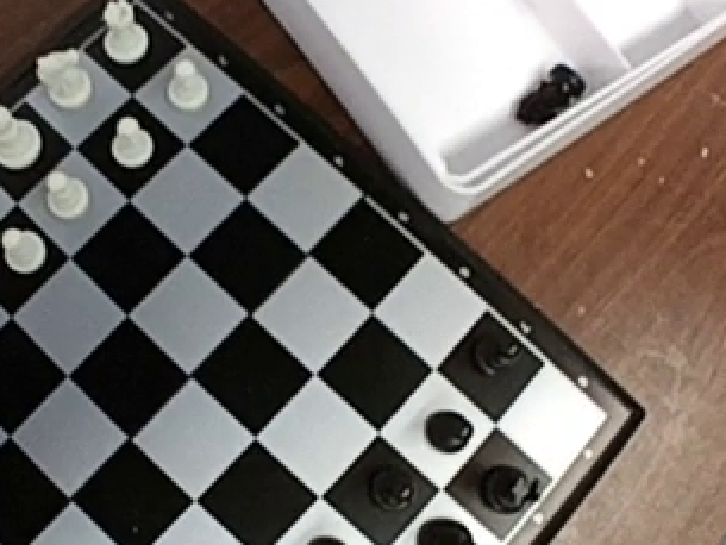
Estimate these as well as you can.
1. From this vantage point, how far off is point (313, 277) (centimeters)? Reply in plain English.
Point (313, 277) has a depth from the camera of 29.8 cm.
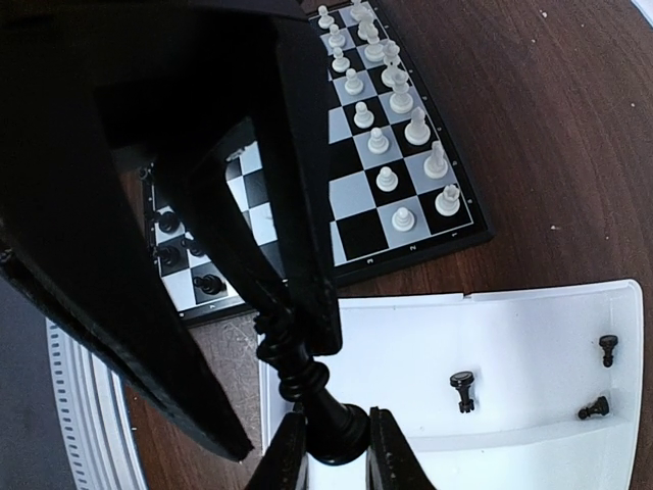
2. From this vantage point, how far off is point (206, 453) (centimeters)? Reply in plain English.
Point (206, 453) has a depth from the camera of 24.9 cm.
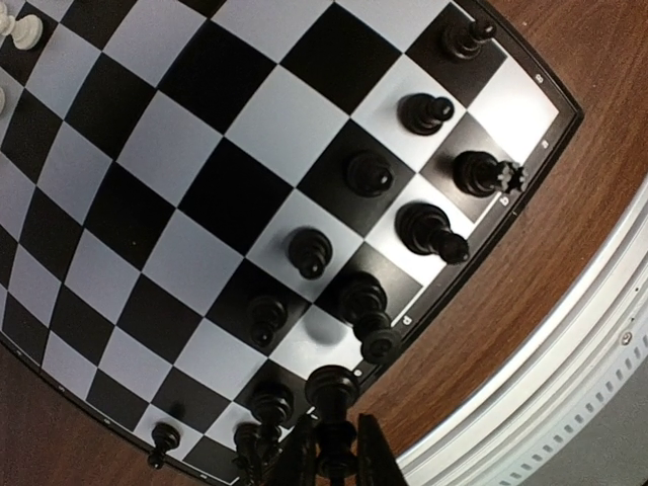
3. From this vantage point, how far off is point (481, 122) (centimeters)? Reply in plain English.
Point (481, 122) has a depth from the camera of 11.5 cm.
